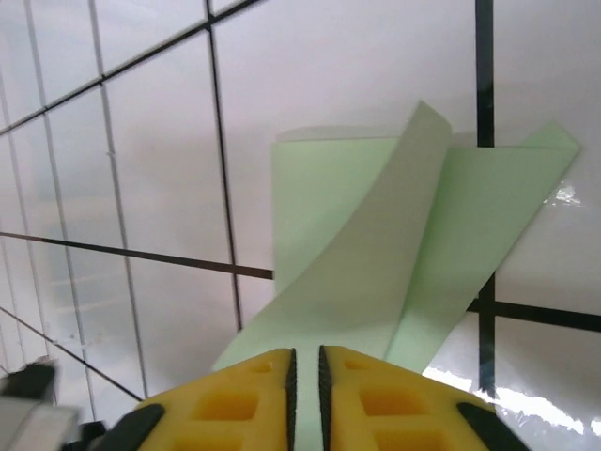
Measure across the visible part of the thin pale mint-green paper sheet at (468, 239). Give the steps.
True size ~ 2.2 cm
Edges: (430, 212), (501, 263)
Size in the image = sqrt((501 - 430)**2 + (263 - 212)**2) = 87 px
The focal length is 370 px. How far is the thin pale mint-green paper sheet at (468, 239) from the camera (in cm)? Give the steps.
Distance = focal length * true size / size in the image = 370 * 2.2 / 87 = 9.4 cm
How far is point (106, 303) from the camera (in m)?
0.25
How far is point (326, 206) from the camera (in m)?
0.12
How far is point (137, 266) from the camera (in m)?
0.22
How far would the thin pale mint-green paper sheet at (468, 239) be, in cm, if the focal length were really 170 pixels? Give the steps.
Distance = focal length * true size / size in the image = 170 * 2.2 / 87 = 4.3 cm
